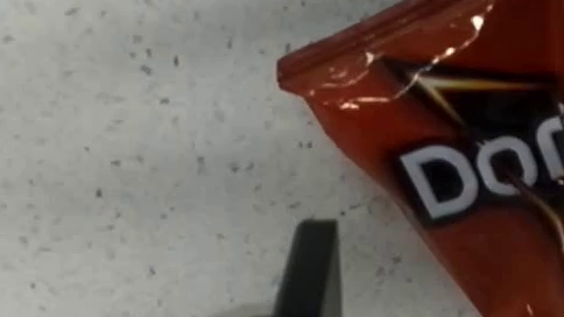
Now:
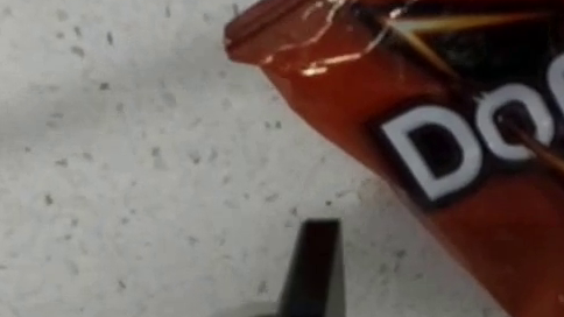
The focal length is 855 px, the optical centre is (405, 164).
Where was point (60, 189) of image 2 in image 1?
[111, 185]
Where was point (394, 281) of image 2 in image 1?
[389, 282]
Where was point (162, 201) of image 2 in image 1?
[201, 201]
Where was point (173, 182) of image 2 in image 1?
[212, 186]
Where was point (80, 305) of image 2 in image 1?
[114, 287]
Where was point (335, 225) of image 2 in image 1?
on the gripper
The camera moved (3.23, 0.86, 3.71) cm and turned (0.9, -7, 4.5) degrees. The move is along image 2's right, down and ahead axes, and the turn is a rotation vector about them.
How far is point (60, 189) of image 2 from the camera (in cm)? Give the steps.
In image 1: (111, 185)
Lens distortion: small
Corrected for the turn = (111, 185) rotated by (-0.9, 7, -4.5) degrees = (226, 216)
Shift in x = 226 − 60 = 166 px
Pixels from centre = 226 − 405 = -179 px
Depth = (focal length × move right − pixels from centre × move ahead) ÷ shift = (855 × 3.23 − (-179) × 3.71) ÷ 166 = (2761.65 − (-664.09)) ÷ 166 = 3425.74 ÷ 166 = 20.6 cm
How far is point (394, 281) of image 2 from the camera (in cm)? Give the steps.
In image 1: (389, 282)
Lens distortion: small
Corrected for the turn = (389, 282) rotated by (-0.9, 7, -4.5) degrees = (504, 293)
Shift in x = 504 − 394 = 110 px
Pixels from centre = 504 − 405 = 99 px
Depth = (focal length × move right − pixels from centre × move ahead) ÷ shift = (855 × 3.23 − 99 × 3.71) ÷ 110 = (2761.65 − 367.29) ÷ 110 = 2394.36 ÷ 110 = 21.8 cm
